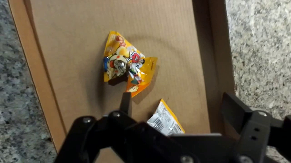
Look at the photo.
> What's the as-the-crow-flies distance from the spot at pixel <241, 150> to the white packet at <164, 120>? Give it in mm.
Roughly 237 millimeters.
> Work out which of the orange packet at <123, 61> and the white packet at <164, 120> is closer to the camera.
The orange packet.
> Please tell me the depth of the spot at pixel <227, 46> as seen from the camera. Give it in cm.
Roughly 31.7 centimeters.
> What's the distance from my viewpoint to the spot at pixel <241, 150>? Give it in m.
Roughly 0.074 meters.
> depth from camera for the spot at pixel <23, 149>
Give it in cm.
Roughly 26.9 centimeters.
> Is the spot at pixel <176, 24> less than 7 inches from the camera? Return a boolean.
False
